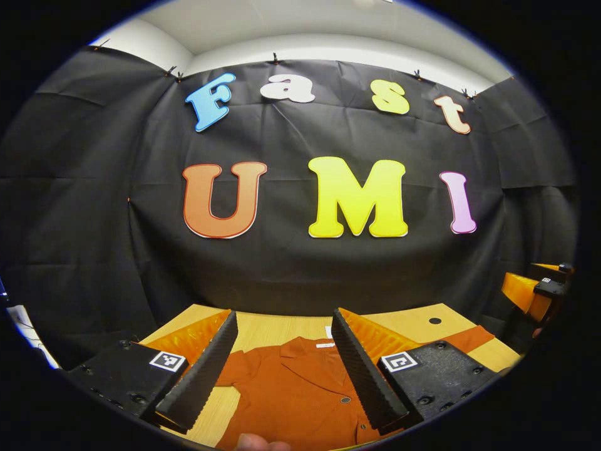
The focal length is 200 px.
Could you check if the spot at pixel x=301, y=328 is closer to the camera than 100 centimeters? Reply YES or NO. YES
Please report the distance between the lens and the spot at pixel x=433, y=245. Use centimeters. 65.2 centimeters
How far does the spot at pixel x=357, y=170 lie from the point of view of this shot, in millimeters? 663 millimeters
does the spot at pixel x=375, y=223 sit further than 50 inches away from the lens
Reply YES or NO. NO
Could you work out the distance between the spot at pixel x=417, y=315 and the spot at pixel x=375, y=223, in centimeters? 46.2 centimeters
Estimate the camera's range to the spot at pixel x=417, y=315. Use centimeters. 62.5 centimeters
